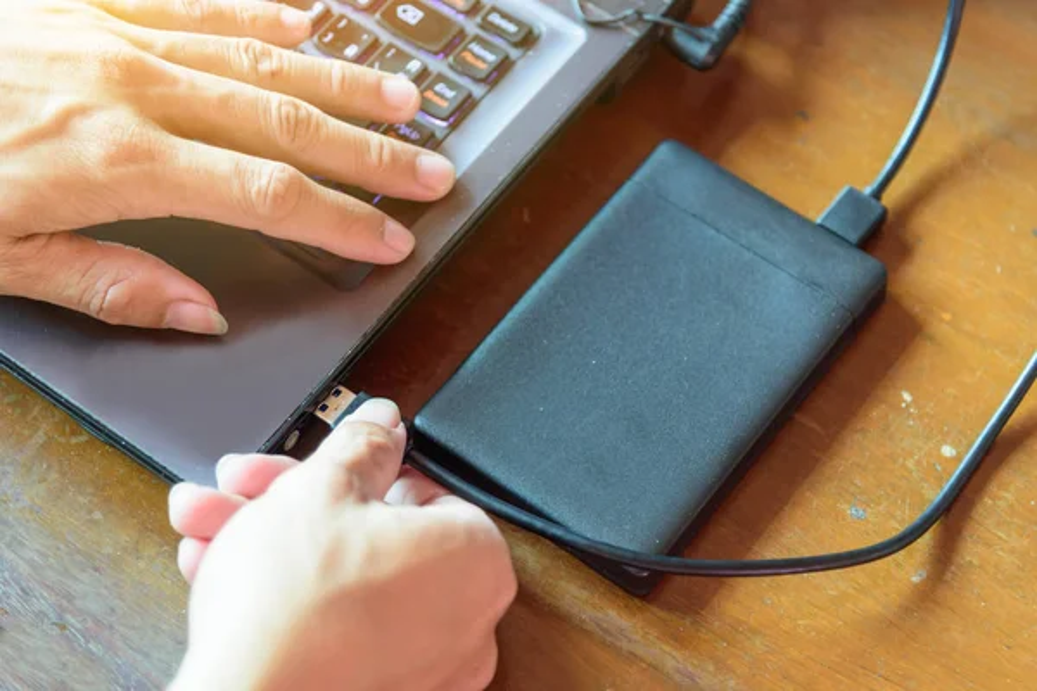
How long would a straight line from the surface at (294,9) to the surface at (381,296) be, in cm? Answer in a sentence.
From the surface at (294,9) to the surface at (381,296) it is 9.1 cm.
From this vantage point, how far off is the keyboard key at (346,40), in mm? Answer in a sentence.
The keyboard key at (346,40) sits 439 mm from the camera.
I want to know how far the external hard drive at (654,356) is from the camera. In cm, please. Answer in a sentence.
The camera sees the external hard drive at (654,356) at a depth of 41.0 cm.
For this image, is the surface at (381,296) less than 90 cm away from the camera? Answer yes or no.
yes
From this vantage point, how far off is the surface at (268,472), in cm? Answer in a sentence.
In camera coordinates, the surface at (268,472) has a depth of 38.2 cm.
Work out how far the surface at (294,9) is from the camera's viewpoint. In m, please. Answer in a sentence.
The surface at (294,9) is at a depth of 0.441 m.
